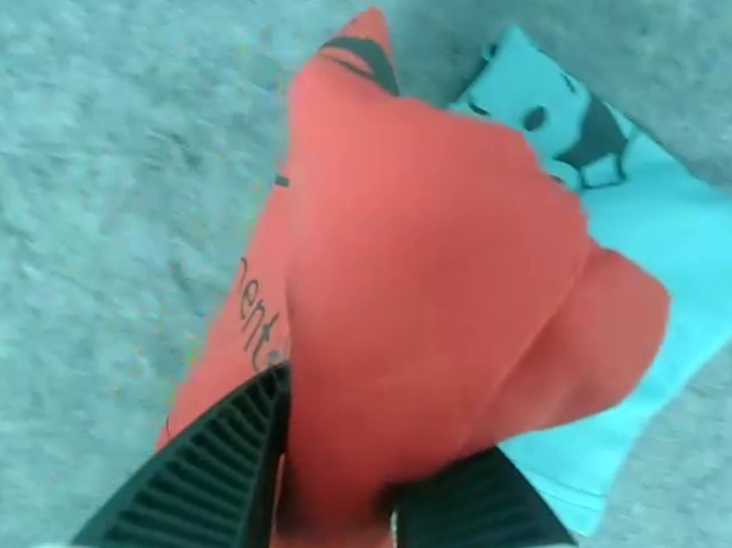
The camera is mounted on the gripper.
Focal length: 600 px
Q: The point at x=528, y=458: less than 0.2m from camera?
A) Yes
B) No
A: B) No
Q: Is the point at x=706, y=92 at less than 0.4m from the camera?
A) Yes
B) No
A: A) Yes
Q: Guess how far the point at x=12, y=226 is from the lens.
A) 0.128m
B) 0.236m
A: B) 0.236m
